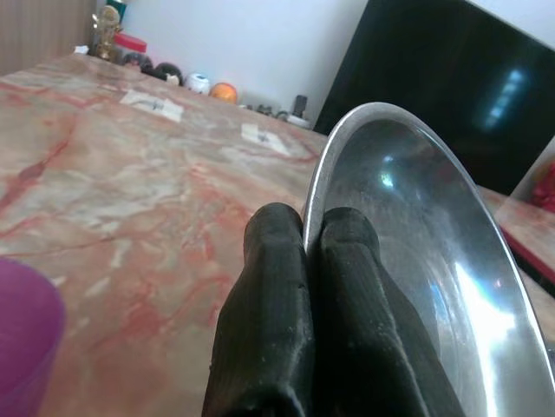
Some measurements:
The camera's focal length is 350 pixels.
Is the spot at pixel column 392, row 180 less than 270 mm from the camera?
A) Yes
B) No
A
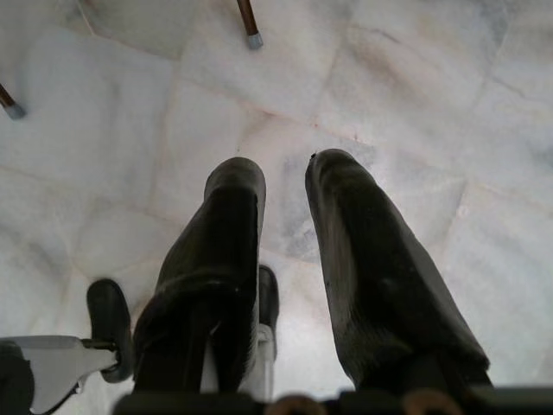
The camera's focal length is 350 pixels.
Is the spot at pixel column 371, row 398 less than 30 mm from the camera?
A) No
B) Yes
A
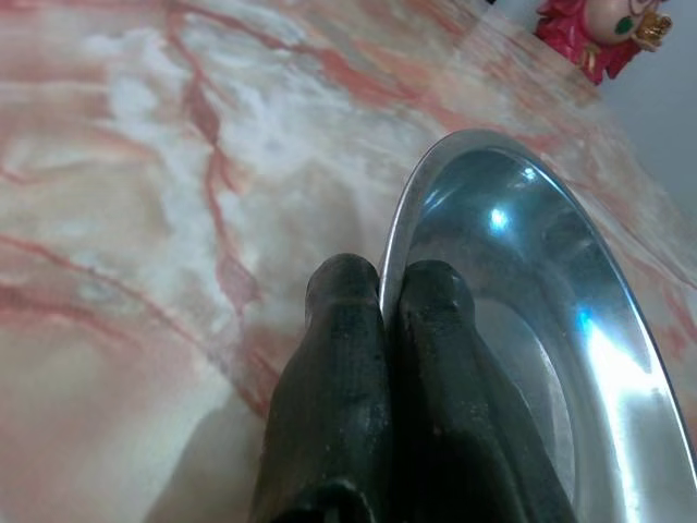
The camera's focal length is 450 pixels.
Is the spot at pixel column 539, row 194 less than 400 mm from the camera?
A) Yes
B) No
A
